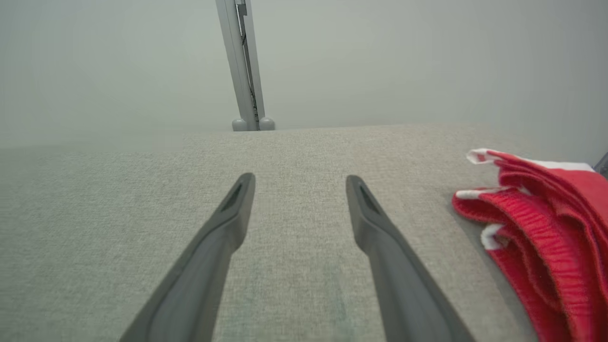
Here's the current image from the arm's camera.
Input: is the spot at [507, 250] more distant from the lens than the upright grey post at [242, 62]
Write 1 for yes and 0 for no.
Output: 0
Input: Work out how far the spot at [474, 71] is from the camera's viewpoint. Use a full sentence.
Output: Looking through the camera, the spot at [474, 71] is about 50.9 cm away.
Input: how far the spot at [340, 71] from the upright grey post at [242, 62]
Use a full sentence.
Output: From the spot at [340, 71] to the upright grey post at [242, 62] it is 22.1 cm.
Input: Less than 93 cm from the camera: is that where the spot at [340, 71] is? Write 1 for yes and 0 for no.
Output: 1
